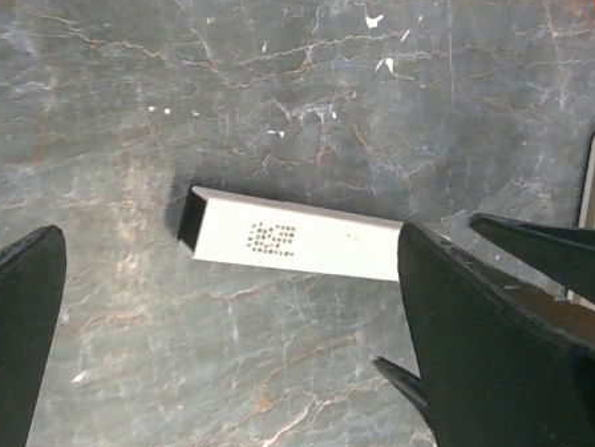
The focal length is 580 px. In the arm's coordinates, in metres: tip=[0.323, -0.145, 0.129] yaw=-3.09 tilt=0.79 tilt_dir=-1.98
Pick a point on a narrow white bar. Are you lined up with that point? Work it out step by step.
Narrow white bar: pixel (242, 229)
Where the gripper would land, going straight down: (122, 163)
Offset right in the picture ≈ 0.047 m
Offset up in the picture ≈ -0.030 m
Picture right, in the arm's axes = (cos(yaw), sin(yaw)) = (cos(-3.09), sin(-3.09)) = (-0.999, -0.052)
Picture up, in the arm's axes = (-sin(yaw), cos(yaw)) = (0.052, -0.999)
Move = offset right * picture right + offset up * picture up = 0.047 * (-0.999, -0.052) + (-0.030) * (0.052, -0.999) = (-0.049, 0.028) m
New position = tip + move = (0.323, -0.145) + (-0.049, 0.028) = (0.274, -0.117) m
Distance to move = sqrt((-0.049)^2 + 0.028^2) = 0.056 m
Lined up (within 0.02 m)? 0.056 >= 0.02, so no
